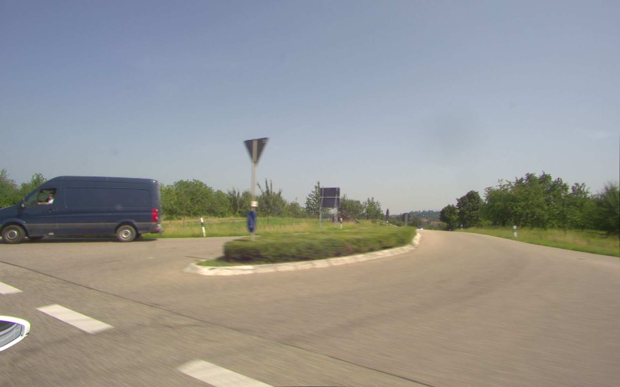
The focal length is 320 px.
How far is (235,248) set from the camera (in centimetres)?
765

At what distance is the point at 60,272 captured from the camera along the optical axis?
6564mm

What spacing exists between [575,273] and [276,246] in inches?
286

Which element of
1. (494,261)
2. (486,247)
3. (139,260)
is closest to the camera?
(139,260)

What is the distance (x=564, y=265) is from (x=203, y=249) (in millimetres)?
10823

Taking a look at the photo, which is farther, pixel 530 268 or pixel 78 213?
pixel 78 213

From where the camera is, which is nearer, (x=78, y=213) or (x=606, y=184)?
(x=78, y=213)

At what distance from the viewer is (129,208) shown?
13.1 metres

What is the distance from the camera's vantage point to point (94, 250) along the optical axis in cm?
951

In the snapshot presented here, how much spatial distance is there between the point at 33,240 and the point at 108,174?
11.0 ft

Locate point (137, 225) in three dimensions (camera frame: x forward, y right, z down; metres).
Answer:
(14.76, -8.05, 1.18)

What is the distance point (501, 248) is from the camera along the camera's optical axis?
1399cm

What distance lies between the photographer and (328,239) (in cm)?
930

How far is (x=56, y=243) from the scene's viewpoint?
35.5ft

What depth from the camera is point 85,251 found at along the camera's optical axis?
368 inches

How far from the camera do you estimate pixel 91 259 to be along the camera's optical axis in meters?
8.14

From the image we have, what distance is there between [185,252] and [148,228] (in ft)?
15.3

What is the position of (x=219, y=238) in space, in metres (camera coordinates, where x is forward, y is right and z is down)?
(14.59, -4.19, 1.72)

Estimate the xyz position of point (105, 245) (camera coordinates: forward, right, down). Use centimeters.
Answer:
(1078, -696, 151)

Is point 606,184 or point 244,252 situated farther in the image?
point 606,184

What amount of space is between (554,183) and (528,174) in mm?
6026

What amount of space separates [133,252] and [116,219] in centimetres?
444

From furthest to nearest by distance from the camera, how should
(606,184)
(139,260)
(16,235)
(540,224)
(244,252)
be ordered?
(540,224) → (606,184) → (16,235) → (139,260) → (244,252)
